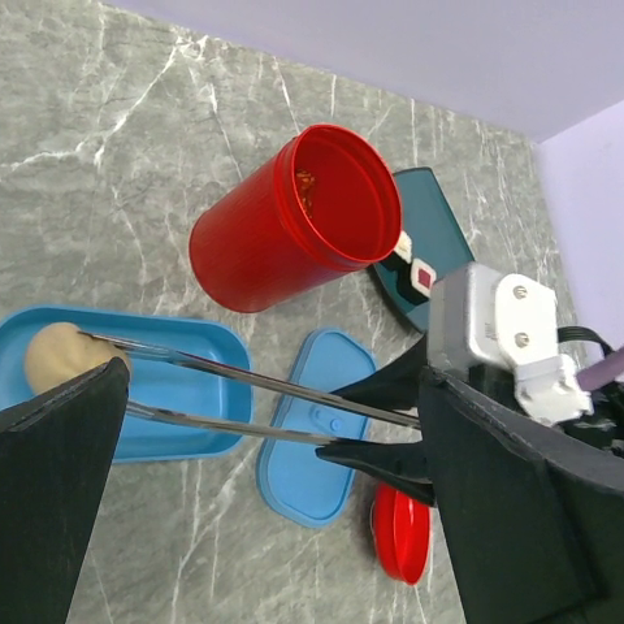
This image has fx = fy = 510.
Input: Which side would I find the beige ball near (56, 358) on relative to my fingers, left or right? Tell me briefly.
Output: Confirmed: left.
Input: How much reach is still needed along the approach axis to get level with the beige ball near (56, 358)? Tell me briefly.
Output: 0.095 meters in the pointing direction.
